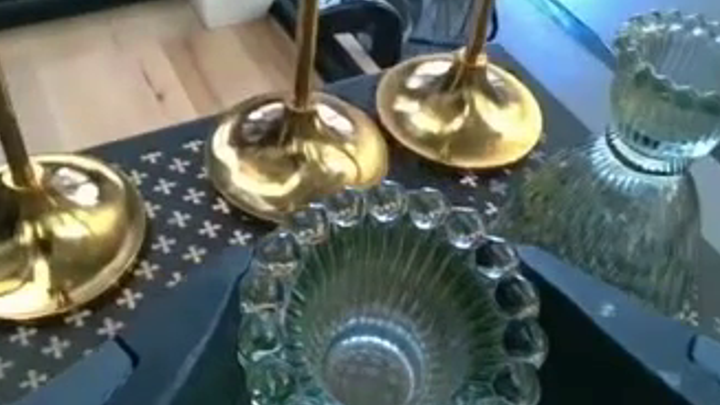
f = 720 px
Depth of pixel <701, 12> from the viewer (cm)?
225.9 centimeters

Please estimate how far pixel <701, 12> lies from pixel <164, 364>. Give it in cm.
252.1 centimeters

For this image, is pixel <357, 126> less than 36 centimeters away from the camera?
yep

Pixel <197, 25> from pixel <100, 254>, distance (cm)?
35.8 centimeters

